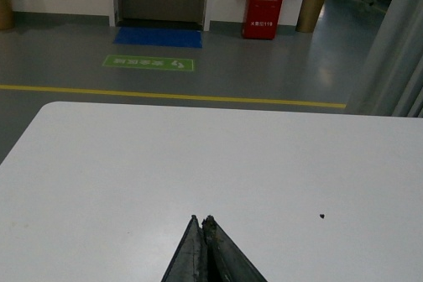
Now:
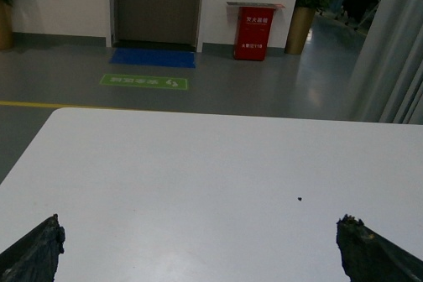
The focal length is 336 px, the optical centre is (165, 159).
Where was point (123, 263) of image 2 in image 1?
out of view
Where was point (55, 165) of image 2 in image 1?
[42, 174]
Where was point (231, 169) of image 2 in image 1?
[240, 178]
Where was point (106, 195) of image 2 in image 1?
[97, 212]
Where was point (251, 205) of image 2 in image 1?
[263, 224]
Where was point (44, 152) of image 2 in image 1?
[30, 157]
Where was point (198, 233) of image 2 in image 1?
hidden
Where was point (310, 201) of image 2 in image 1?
[335, 219]
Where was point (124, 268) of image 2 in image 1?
out of view
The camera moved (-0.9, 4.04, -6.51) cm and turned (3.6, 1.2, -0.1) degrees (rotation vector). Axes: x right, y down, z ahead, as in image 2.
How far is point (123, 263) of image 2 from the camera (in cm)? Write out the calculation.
Match in image 1: out of view, so can't triangulate
Depth: about 36.5 cm
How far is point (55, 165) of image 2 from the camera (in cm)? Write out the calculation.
Match in image 1: (42, 174)
Lens distortion: small
With the camera's turn undone = (42, 174) rotated by (-3.6, -1.2, 0.1) degrees = (33, 195)
Shift in y = 195 - 165 = 30 px
Pixels from centre = 195 - 159 = 36 px
Depth = (focal length * move down - pixels from centre * move ahead) / shift = (336 * 4.04 - 36 * (-6.51)) / 30 = (1357.44 - (-234.36)) / 30 = 1591.8 / 30 = 53.1 cm
